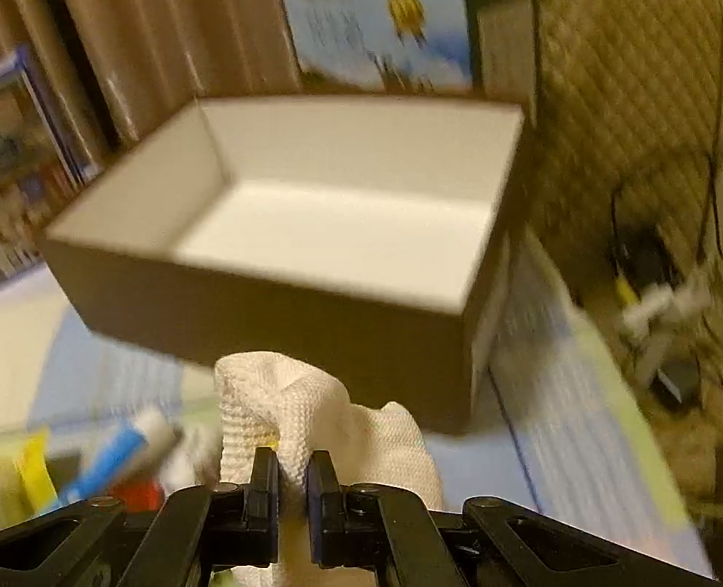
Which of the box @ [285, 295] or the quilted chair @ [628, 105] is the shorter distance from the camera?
Looks like the box.
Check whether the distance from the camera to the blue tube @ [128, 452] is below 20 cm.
Nope.
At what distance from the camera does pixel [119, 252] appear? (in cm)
Close to 33.0 cm.
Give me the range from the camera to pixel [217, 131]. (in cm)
About 55.2 cm from the camera.
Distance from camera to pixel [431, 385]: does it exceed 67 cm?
Nope.
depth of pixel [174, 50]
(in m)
1.384 m, roughly.
